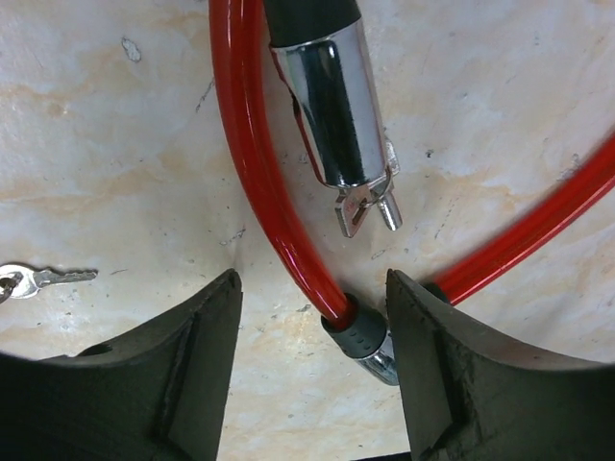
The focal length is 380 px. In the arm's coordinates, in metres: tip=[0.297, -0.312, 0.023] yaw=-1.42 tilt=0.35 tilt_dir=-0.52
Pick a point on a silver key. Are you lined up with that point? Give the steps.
Silver key: at (33, 280)
Spot straight below the gripper: (314, 279)
Offset right in the image ≈ -0.102 m
Offset up in the image ≈ 0.012 m
Image right, in the arm's axes = (cos(yaw), sin(yaw)) = (cos(-1.42), sin(-1.42)) = (0.150, -0.989)
Image up, in the arm's axes = (-sin(yaw), cos(yaw)) = (0.989, 0.150)
Move = offset right × image right + offset up × image up = -0.102 × (0.150, -0.989) + 0.012 × (0.989, 0.150) = (-0.003, 0.103) m
New position = tip + move = (0.297, -0.312) + (-0.003, 0.103) = (0.294, -0.209) m
Distance to move = √((-0.003)² + 0.103²) = 0.103 m
Lined up (within 0.02 m)? 0.103 ≥ 0.02, so no
